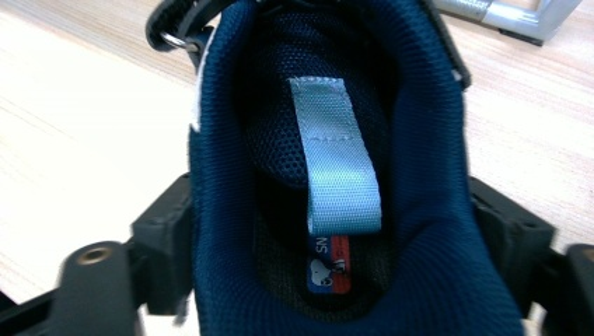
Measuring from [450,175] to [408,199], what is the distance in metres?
0.011

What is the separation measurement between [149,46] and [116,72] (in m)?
0.025

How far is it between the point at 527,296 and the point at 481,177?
9.2 cm

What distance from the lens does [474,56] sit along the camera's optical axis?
167 millimetres

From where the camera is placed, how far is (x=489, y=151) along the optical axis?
0.149m

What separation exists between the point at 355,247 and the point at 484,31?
0.533 feet

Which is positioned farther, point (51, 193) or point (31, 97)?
point (31, 97)

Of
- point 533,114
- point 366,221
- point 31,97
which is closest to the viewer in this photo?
point 366,221

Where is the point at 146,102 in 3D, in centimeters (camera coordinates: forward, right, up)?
(17.7, -8.8, 3.8)

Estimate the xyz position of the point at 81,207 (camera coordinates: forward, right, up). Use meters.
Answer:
(0.159, -0.113, -0.021)

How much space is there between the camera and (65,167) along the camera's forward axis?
169mm

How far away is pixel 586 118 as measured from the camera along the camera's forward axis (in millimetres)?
150

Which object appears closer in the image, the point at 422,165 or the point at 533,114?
the point at 422,165

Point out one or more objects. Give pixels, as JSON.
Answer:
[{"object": "small printed label", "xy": [329, 265]}]

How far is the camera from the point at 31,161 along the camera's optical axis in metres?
0.172

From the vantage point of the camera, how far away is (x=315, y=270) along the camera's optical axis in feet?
0.267

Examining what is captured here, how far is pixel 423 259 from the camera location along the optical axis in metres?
0.062

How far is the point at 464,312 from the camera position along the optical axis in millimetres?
50
